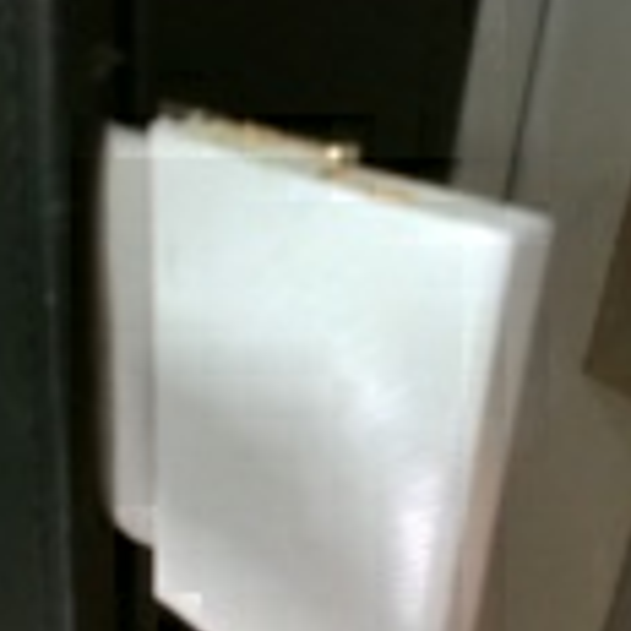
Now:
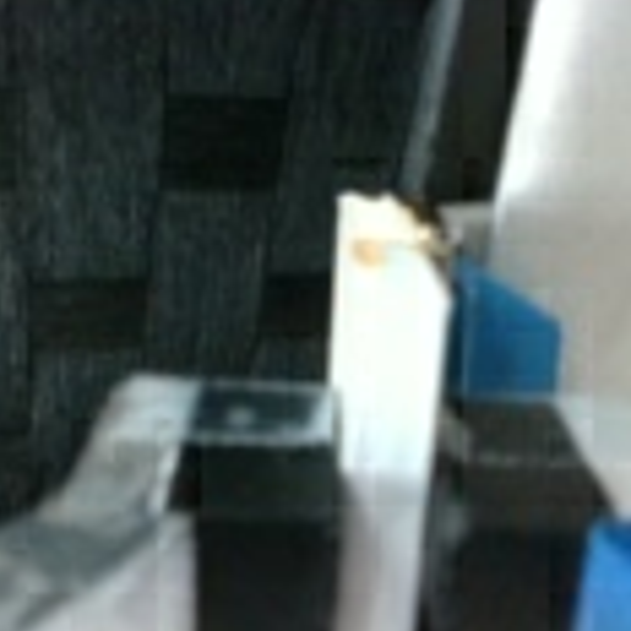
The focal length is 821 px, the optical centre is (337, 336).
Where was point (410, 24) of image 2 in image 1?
out of view
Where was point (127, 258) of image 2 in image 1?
out of view
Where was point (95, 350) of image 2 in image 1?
out of view
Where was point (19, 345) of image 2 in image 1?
out of view
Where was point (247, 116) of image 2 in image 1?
out of view
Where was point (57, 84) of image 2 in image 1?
out of view
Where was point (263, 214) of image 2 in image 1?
out of view
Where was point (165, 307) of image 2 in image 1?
out of view
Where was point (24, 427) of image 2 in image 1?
out of view
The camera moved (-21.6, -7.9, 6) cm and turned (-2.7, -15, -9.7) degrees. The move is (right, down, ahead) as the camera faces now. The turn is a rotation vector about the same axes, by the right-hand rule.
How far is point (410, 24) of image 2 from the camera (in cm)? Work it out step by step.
Match in image 1: out of view, so can't triangulate
Depth ≈ 23.3 cm
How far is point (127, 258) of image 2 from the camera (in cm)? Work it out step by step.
Match in image 1: out of view, so can't triangulate
Depth ≈ 25.4 cm
